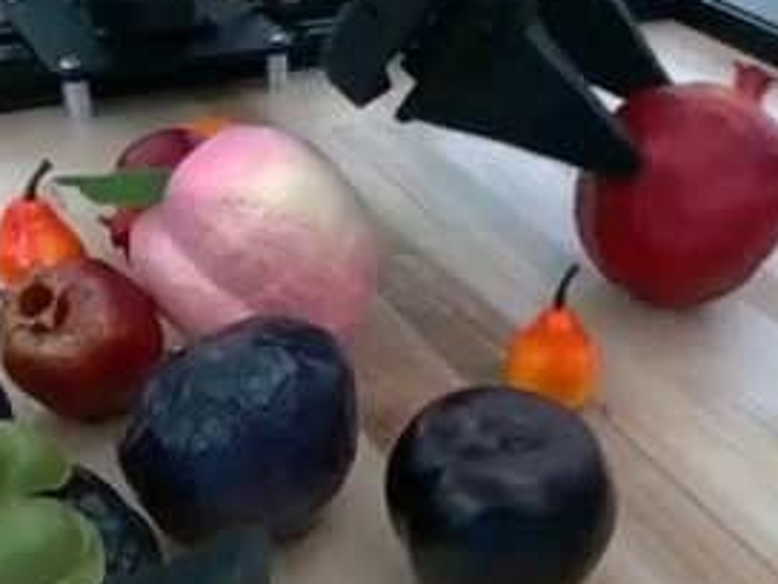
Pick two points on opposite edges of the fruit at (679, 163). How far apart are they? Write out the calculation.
Real span ~ 7.5 cm
Endpoints: (655, 90), (723, 294)
Span in the image = sqrt((723 - 655)**2 + (294 - 90)**2) = 215 px
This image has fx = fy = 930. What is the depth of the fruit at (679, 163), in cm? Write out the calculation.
Distance = focal length * real span / span in the image = 930 * 7.5 / 215 = 32.4 cm
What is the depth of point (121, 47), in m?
0.46
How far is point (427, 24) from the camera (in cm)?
27.0
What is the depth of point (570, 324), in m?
0.30
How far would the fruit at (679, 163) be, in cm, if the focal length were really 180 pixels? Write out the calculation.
Distance = focal length * real span / span in the image = 180 * 7.5 / 215 = 6.3 cm
